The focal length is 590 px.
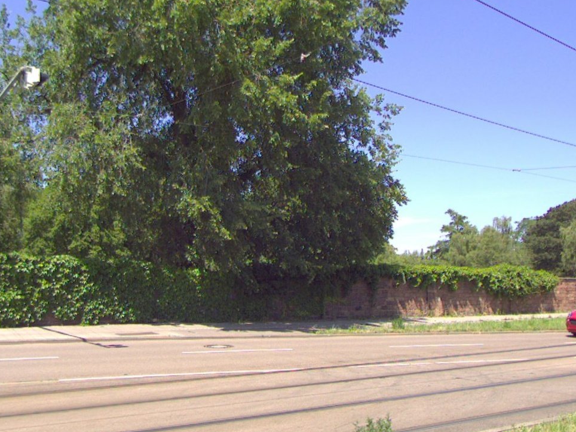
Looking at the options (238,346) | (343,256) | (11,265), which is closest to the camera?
(238,346)

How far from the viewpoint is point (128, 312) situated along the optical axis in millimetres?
20182

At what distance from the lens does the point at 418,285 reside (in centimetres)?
3031

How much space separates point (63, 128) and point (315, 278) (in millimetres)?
12137

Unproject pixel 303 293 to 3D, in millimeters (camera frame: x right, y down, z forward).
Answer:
(632, 3214, 25487)

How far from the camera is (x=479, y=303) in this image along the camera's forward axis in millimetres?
33223

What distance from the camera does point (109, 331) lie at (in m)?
15.9

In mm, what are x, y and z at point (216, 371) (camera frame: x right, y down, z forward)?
(-1246, 2613, 10047)

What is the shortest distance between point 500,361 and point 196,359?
5.99 meters

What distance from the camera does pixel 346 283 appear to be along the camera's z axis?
1074 inches

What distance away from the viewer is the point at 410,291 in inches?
1177

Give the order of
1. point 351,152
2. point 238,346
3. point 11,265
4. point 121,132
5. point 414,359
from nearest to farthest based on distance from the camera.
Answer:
point 414,359
point 238,346
point 11,265
point 121,132
point 351,152

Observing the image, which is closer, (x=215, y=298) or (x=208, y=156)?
(x=208, y=156)

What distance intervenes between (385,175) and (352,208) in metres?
3.85

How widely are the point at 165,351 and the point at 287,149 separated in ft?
38.4

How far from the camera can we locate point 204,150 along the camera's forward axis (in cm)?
1920

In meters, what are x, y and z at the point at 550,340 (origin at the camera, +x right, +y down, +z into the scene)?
(7.18, 3.34, 17.12)

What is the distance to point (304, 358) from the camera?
11.9 metres

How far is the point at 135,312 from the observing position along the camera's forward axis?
802 inches

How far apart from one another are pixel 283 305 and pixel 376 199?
5634 mm

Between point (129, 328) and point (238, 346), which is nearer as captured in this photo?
point (238, 346)

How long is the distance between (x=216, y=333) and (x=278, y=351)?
4294 millimetres

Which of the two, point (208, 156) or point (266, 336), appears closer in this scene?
point (266, 336)
